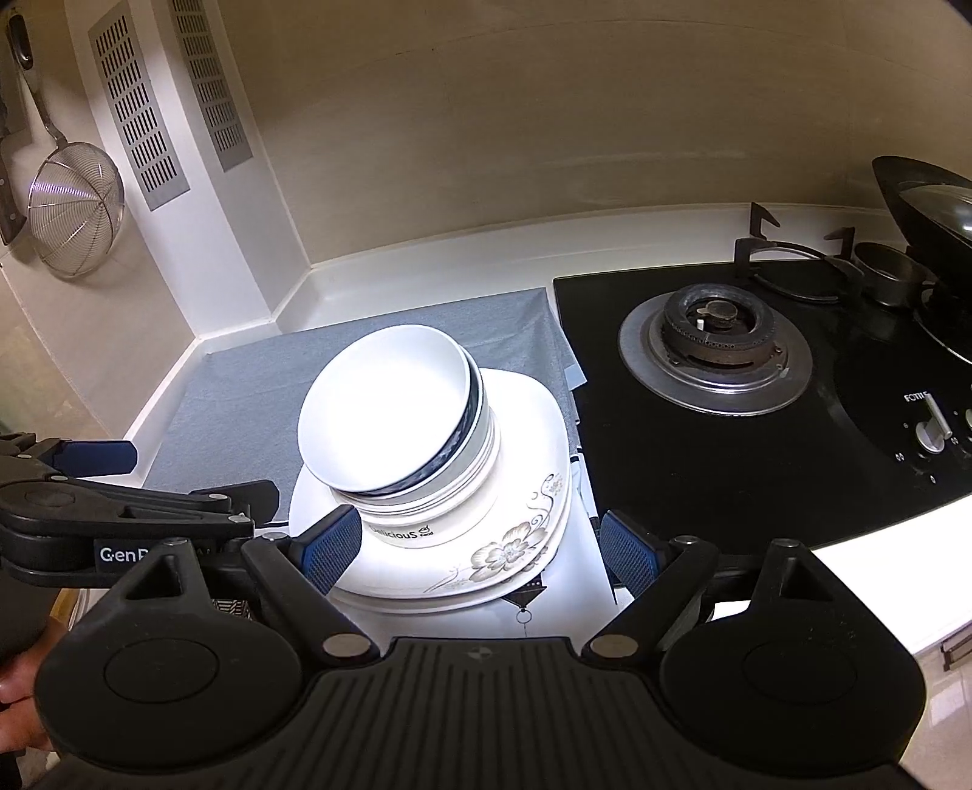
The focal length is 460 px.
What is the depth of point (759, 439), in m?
0.32
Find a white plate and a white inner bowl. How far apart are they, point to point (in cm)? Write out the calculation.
White plate: pixel (531, 467), depth ≈ 30.7 cm
White inner bowl: pixel (386, 404), depth ≈ 28.4 cm
Gap in the image plane ≈ 10.3 cm
Depth gap = 30.7 − 28.4 = 2.3 cm
Distance = √(gap in the image plane² + depth gap²) = √(10.3² + 2.3²) = 10.6 cm
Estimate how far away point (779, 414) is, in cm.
33.8
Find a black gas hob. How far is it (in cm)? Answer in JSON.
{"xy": [845, 456], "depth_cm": 29.5}
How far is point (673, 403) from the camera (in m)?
0.36
